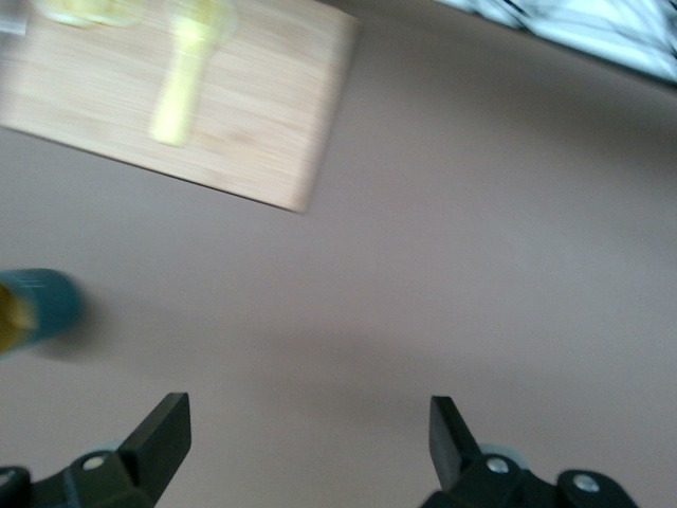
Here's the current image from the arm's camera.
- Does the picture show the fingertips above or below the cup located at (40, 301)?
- Below
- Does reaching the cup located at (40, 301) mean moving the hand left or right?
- Left
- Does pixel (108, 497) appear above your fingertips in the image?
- No
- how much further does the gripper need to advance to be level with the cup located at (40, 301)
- 24.7 centimeters
